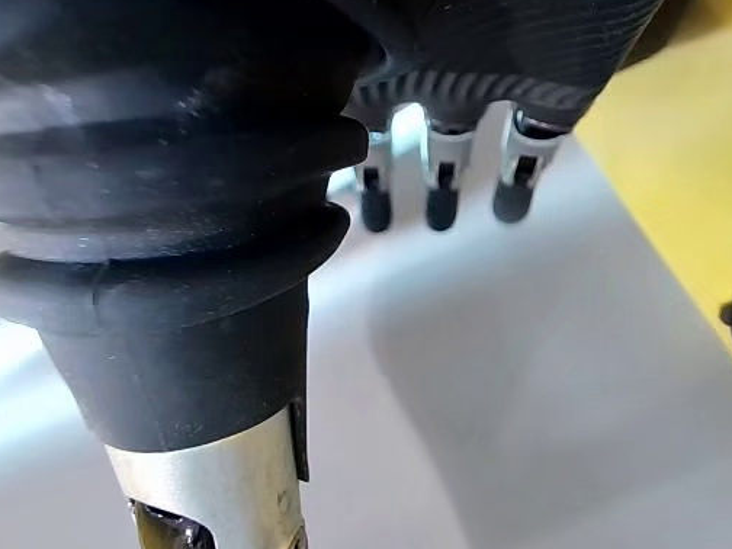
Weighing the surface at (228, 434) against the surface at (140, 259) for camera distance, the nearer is the surface at (140, 259).
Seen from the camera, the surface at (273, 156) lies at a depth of 5cm.
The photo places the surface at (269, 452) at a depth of 9cm.
